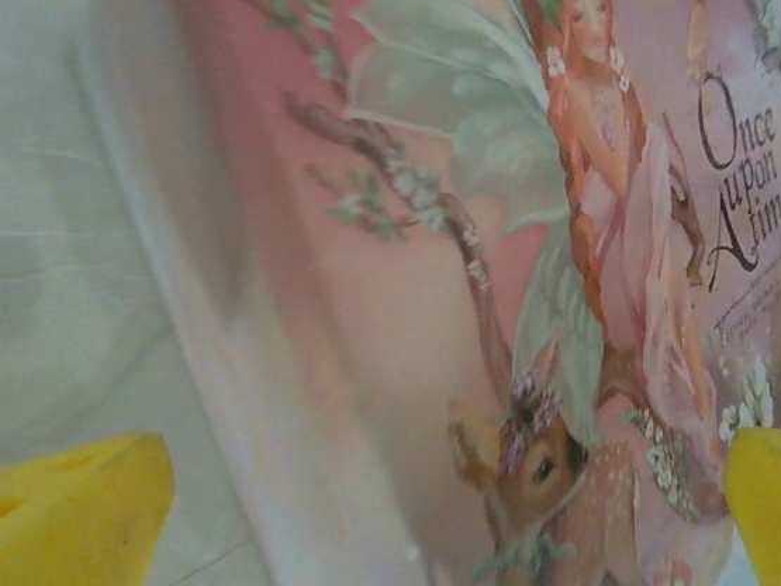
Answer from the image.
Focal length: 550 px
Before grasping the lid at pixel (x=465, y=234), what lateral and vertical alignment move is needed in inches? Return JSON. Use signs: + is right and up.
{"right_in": 0.1, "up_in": 1.4}
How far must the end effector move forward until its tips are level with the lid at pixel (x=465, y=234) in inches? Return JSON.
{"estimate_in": 0.4}
